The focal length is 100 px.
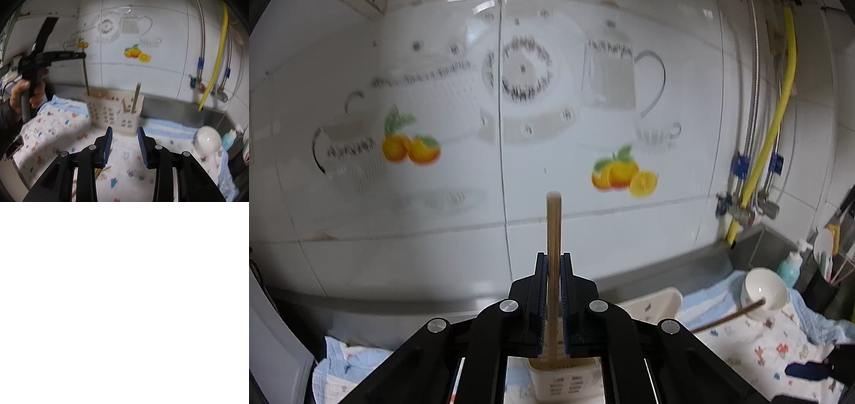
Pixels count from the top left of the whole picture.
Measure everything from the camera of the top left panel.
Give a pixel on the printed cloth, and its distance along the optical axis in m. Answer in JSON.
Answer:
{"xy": [51, 129], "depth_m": 0.333}

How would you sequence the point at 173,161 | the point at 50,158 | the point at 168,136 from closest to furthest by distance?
1. the point at 173,161
2. the point at 50,158
3. the point at 168,136

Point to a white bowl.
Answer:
(207, 139)

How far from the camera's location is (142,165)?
9.57 inches

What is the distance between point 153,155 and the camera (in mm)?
72

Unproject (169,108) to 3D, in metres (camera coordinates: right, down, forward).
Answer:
(0.189, 0.013, 0.368)

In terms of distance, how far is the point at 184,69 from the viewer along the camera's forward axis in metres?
0.287

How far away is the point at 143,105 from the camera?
1.295 feet

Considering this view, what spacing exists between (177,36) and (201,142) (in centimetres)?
38.4

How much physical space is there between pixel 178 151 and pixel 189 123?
0.551 ft

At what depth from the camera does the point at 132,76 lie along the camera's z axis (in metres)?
0.364

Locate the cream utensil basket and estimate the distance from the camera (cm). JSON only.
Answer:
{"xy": [112, 113], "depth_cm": 29.7}

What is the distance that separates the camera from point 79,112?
43.9 cm

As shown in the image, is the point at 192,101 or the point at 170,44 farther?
the point at 192,101

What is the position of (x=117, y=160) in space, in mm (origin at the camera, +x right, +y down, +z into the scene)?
(-20, 167, 258)

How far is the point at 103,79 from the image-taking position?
0.406 m

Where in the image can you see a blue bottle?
(229, 138)

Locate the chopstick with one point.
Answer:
(86,76)

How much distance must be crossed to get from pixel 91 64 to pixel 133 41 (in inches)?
8.19

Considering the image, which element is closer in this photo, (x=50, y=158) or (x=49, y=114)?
(x=50, y=158)

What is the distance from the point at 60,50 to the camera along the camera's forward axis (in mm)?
370

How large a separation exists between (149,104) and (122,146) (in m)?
0.198
